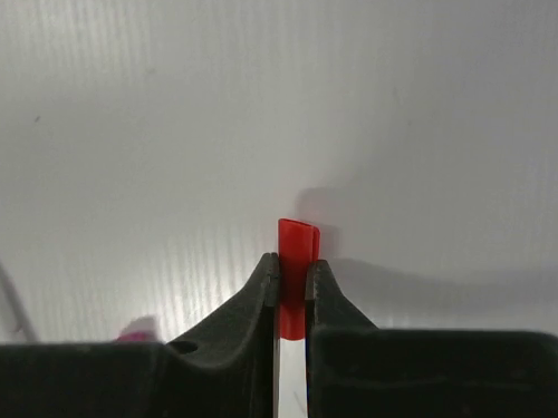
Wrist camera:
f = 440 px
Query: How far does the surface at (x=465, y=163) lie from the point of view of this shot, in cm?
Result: Looks like 14.0 centimetres.
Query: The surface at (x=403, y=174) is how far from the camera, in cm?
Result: Approximately 14.5 centimetres.
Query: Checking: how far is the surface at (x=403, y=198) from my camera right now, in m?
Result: Somewhere near 0.147 metres.
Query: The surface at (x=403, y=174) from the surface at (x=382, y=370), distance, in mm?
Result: Straight line: 120 millimetres.
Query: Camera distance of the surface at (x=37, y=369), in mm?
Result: Close to 33 millimetres.
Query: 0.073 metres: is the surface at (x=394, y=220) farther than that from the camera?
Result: yes
